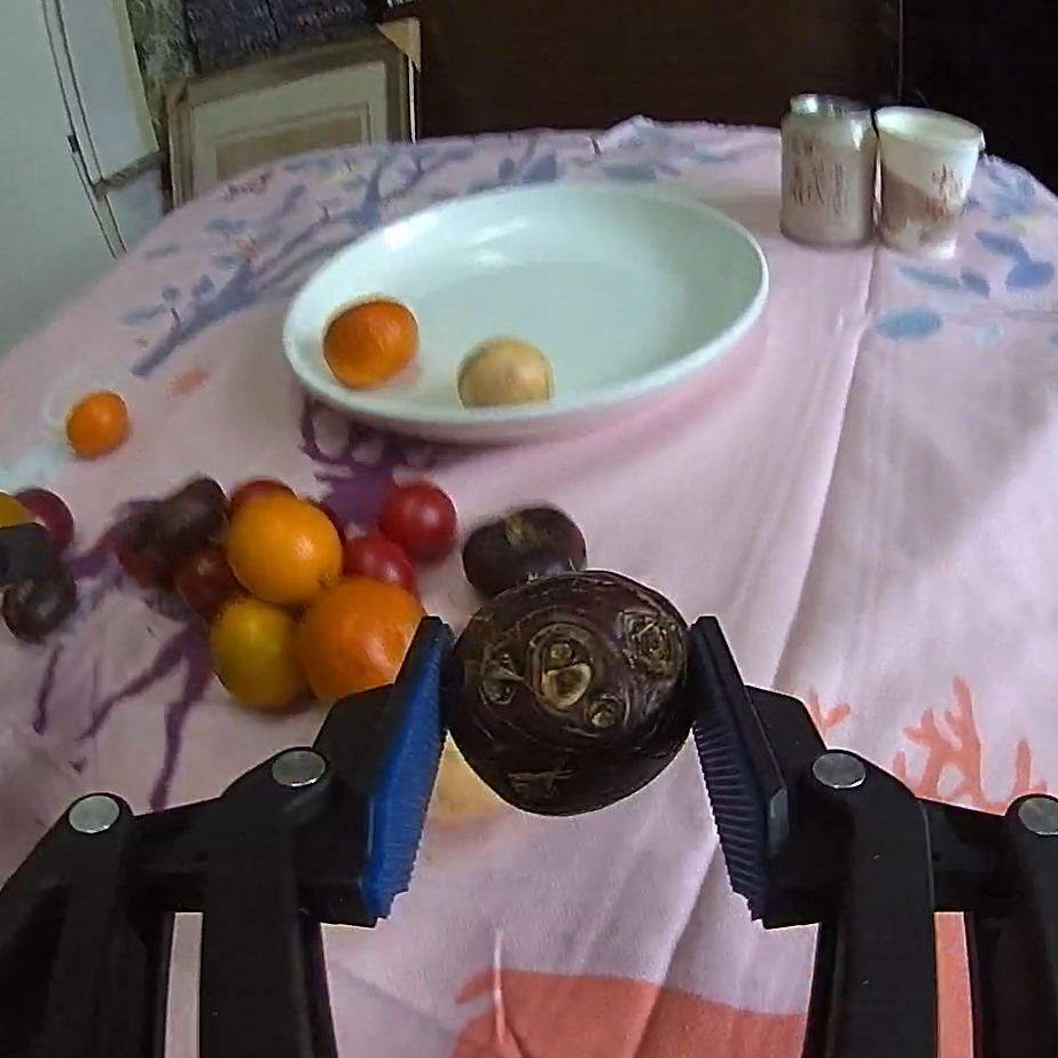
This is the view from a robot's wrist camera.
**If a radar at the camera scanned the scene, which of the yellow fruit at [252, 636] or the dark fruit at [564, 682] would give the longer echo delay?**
the yellow fruit

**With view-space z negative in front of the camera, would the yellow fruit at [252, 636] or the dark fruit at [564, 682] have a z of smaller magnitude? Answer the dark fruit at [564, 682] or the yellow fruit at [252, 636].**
the dark fruit

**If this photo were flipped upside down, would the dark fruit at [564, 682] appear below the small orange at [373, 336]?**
no

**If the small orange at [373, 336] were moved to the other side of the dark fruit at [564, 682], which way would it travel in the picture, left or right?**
right

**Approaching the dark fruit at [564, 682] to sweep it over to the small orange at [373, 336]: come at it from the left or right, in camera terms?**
right

